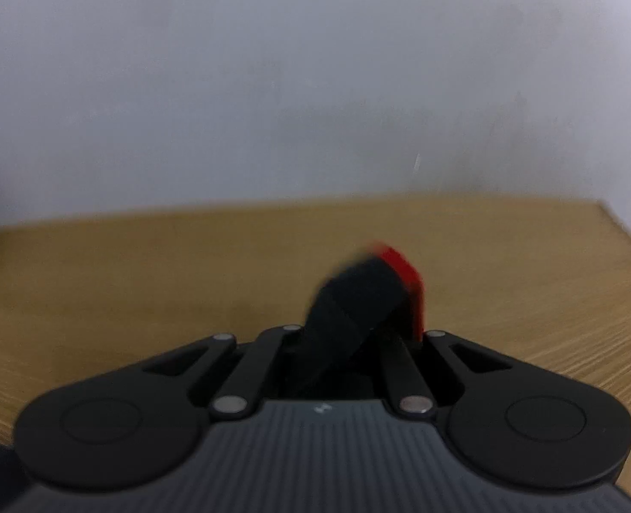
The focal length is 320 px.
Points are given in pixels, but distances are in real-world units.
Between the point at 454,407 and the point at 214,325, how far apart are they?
9.76 inches

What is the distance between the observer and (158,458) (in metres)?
0.043

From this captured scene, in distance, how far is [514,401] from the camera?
0.174ft

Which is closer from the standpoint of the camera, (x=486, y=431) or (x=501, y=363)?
(x=486, y=431)

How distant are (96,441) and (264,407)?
0.118 feet

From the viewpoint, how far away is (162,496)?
0.036 m

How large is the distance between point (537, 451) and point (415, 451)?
0.023 meters

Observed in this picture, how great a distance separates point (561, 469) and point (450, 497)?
2.1 centimetres

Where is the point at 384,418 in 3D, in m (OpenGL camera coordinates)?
(0.013, -0.032, -0.056)

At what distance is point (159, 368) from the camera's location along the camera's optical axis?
7.3 centimetres

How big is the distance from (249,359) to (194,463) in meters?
0.037

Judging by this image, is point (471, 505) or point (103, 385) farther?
point (103, 385)

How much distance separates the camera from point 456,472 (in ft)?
0.132

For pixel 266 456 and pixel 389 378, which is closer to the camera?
pixel 266 456

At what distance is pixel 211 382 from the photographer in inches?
2.89

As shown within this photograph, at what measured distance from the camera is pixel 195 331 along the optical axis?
0.265 meters

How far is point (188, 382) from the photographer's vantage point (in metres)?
0.066

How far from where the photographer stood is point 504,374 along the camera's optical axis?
0.062m

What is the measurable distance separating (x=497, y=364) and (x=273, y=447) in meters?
0.059

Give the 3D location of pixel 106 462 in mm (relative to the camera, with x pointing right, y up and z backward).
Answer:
(-37, -36, -39)

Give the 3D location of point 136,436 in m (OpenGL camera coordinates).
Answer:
(-0.034, -0.034, -0.047)
